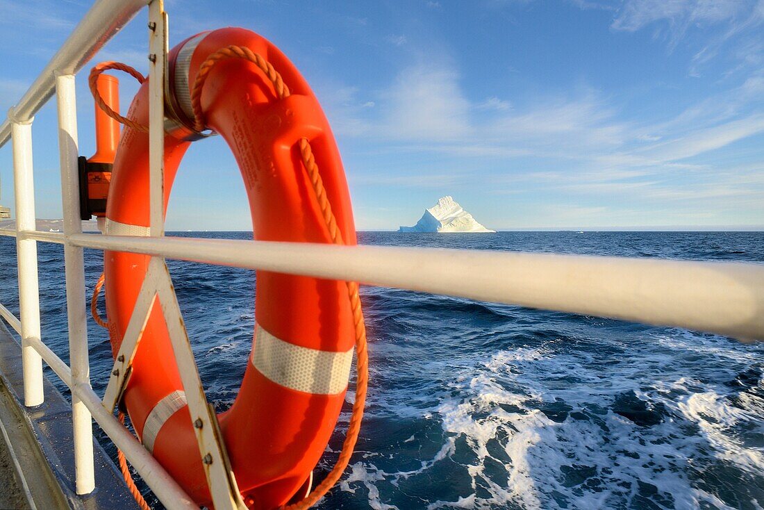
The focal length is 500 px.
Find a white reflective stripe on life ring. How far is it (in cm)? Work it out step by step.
Pixel: (300, 365)
Opposite edges: (253, 350), (346, 379)
Size in the image = sqrt((346 - 253)^2 + (379 - 350)^2) = 97 px
Real size: about 14.5 cm
Depth = focal length * real size / size in the image = 500 * 14.5 / 97 = 74.7 cm
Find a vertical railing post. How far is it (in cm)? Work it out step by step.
Pixel: (74, 282)
Opposite edges: (65, 77), (86, 493)
Size in the image = sqrt((86 - 65)^2 + (493 - 77)^2) = 417 px
Real size: about 87.8 cm
Depth = focal length * real size / size in the image = 500 * 87.8 / 417 = 105.3 cm
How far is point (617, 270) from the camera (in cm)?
33.1
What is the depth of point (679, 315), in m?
0.319
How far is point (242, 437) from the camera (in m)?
0.759
